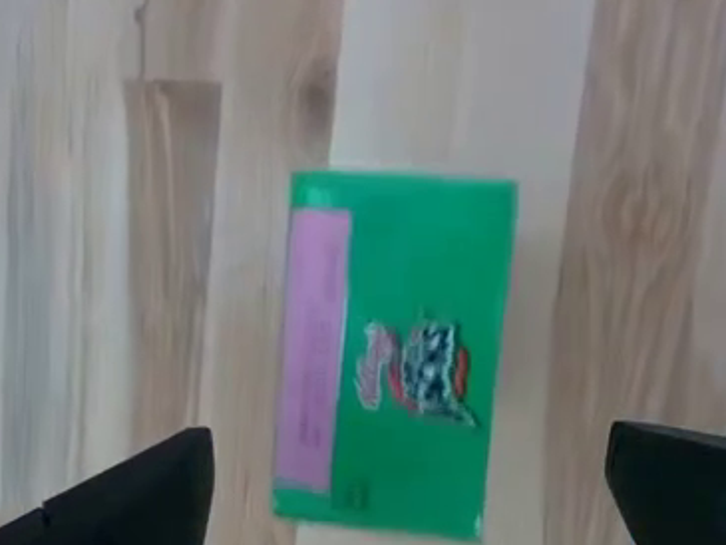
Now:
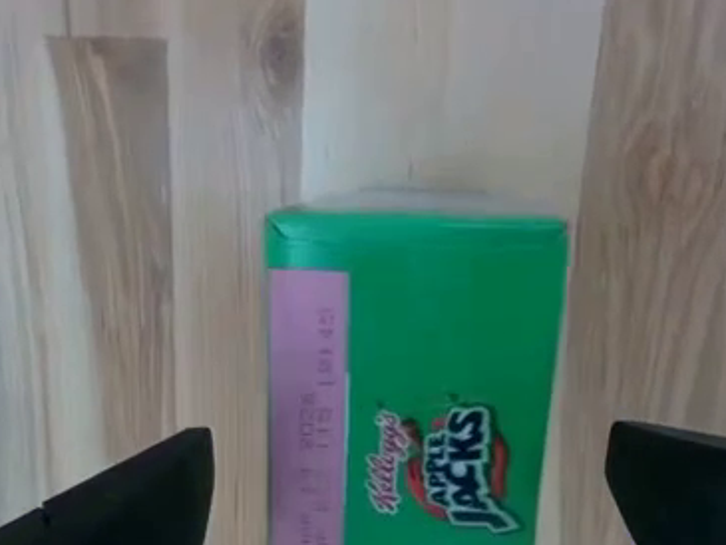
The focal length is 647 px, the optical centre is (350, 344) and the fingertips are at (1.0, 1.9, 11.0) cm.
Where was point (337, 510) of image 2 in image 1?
[331, 405]
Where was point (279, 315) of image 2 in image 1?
[295, 250]
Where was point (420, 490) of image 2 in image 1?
[398, 387]
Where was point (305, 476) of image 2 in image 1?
[307, 378]
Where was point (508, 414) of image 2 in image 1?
[469, 328]
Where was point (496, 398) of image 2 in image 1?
[460, 317]
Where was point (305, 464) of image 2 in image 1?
[307, 369]
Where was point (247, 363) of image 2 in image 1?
[265, 365]
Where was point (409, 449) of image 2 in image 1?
[391, 354]
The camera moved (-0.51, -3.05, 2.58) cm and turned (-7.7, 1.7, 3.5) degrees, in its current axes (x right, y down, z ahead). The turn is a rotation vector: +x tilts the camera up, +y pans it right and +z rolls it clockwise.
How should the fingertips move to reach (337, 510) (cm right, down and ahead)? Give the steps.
Match in image 1: (331, 405)
Lens distortion: small
With the camera's turn undone = (331, 405) rotated by (7.7, -1.7, -3.5) degrees = (313, 320)
Shift in y = 320 - 510 = -190 px
Pixels from centre = 320 - 344 = -24 px
Depth = (focal length * move down - pixels from centre * move ahead) / shift = (647 * (-3.05) - (-24) * 2.58) / (-190) = (-1973.35 - (-61.92)) / (-190) = -1911.43 / (-190) = 10.1 cm
Right of the camera = (x - centre x) * depth / focal length = (337 - 350) * 10.1 / 647 = -0.2 cm
Down from the camera = (y - centre y) * depth / focal length = (510 - 344) * 10.1 / 647 = 2.6 cm
Offset = (right, down, depth) - fingertips = (-0.2, 2.6, 10.1) - (1.0, 1.9, 11.0) = (-1.2, 0.7, -0.9) cm
Would closing now pinch that exact spot? yes
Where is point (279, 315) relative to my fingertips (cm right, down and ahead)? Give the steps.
Match in image 1: (295, 250)
Lens distortion: small
With the camera's turn undone = (295, 250) rotated by (7.7, -1.7, -3.5) degrees = (265, 163)
Shift in y = 163 - 315 = -152 px
Pixels from centre = 163 - 344 = -181 px
Depth = (focal length * move down - pixels from centre * move ahead) / shift = (647 * (-3.05) - (-181) * 2.58) / (-152) = (-1973.35 - (-466.98)) / (-152) = -1506.37 / (-152) = 9.9 cm
Right of the camera = (x - centre x) * depth / focal length = (279 - 350) * 9.9 / 647 = -1.1 cm
Down from the camera = (y - centre y) * depth / focal length = (315 - 344) * 9.9 / 647 = -0.4 cm
Offset = (right, down, depth) - fingertips = (-1.1, -0.4, 9.9) - (1.0, 1.9, 11.0) = (-2.1, -2.3, -1.1) cm
Would closing now pinch that exact spot? no
